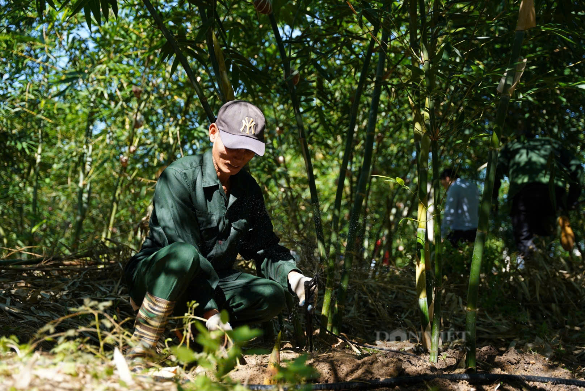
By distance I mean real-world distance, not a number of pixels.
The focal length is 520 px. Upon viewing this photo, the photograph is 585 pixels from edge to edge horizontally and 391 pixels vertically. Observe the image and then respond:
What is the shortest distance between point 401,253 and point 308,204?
0.77m

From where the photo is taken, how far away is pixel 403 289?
10.2ft

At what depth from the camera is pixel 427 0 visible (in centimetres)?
238

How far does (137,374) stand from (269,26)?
290 centimetres

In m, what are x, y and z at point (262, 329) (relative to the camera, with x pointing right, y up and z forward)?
(-0.14, -0.62, 2.38)

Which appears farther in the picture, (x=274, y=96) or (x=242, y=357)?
(x=274, y=96)

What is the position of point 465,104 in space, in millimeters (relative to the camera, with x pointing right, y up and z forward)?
(760, 400, 2273)

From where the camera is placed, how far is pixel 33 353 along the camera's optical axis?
123 centimetres

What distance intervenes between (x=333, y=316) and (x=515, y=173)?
7.02ft

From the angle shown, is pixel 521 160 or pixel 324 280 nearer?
pixel 324 280

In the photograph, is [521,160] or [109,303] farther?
[521,160]

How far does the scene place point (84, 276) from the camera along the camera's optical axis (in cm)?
286

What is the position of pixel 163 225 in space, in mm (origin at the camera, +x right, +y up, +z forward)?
(-478, -112, 1908)

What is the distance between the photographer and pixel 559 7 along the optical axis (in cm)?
212

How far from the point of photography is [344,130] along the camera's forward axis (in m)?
4.10

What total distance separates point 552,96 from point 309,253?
1.76 meters

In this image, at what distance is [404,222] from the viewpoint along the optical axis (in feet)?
8.67

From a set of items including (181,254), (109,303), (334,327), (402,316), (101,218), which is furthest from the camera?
(101,218)

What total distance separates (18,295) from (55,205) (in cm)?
623

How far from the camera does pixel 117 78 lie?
14.2ft

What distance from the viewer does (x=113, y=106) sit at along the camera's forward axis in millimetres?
4430

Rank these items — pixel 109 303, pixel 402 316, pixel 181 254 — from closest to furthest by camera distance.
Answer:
pixel 109 303
pixel 181 254
pixel 402 316

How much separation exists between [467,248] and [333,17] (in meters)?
1.85
